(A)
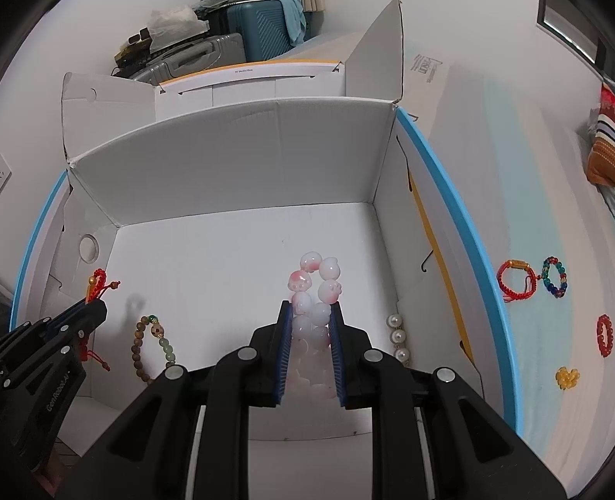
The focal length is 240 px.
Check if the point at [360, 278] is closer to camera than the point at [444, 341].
No.
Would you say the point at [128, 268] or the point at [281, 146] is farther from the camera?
The point at [128, 268].
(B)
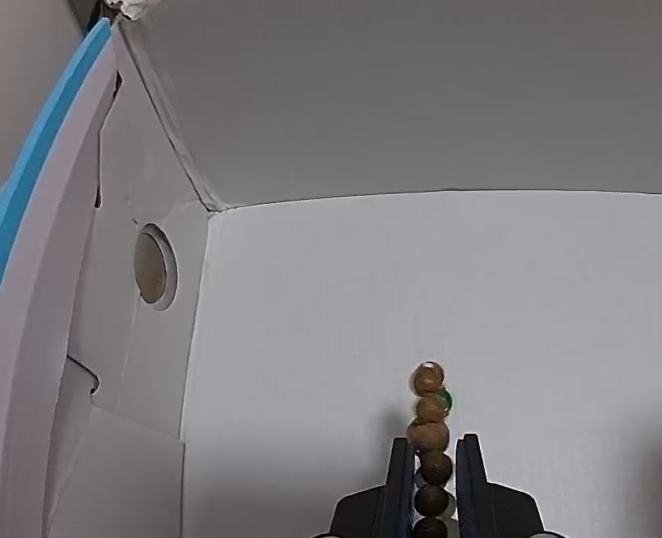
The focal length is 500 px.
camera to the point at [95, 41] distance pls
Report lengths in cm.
14.1 cm.
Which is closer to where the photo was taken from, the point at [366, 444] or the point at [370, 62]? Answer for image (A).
The point at [366, 444].
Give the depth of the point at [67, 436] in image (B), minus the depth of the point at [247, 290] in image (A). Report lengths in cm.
-8.6 cm.
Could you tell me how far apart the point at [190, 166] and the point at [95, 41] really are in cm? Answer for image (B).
8.6 cm.
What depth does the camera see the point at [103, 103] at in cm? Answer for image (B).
14.9 cm.
